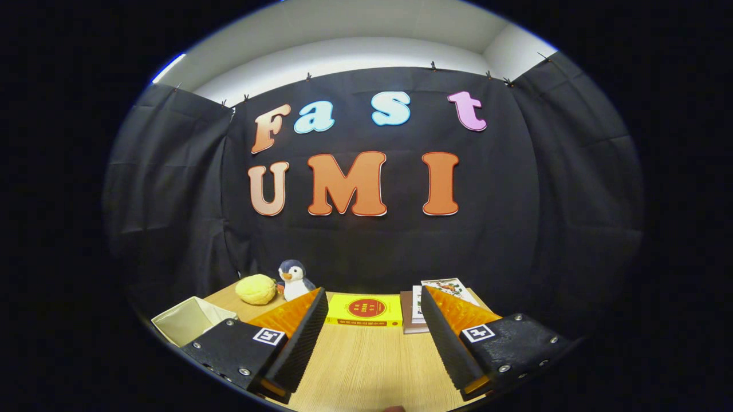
(1) Estimate, in the real 3D scene, the distance from the toy penguin at x=294, y=280 to point x=289, y=154.
A: 72.0cm
B: 127.8cm
Solution: A
(2) What depth does the camera see the toy penguin at x=294, y=280 at?
A: 105.6cm
B: 186.2cm
C: 33.9cm
D: 59.8cm
Solution: D
(3) Any idea how far point x=299, y=288 is from the yellow book at x=365, y=311?
A: 7.7cm
B: 24.9cm
C: 13.9cm
D: 4.3cm
Solution: B
(4) I need to know: is the yellow book at x=365, y=311 over 130cm from the camera?
A: No
B: Yes
Solution: A
(5) How far off is point x=289, y=154 from whoever took this picture?
A: 44.0cm
B: 89.0cm
C: 10.8cm
D: 21.8cm
Solution: B
(6) What is the range offset of point x=223, y=283 behind point x=386, y=307?
A: 17.6cm
B: 31.2cm
Solution: B
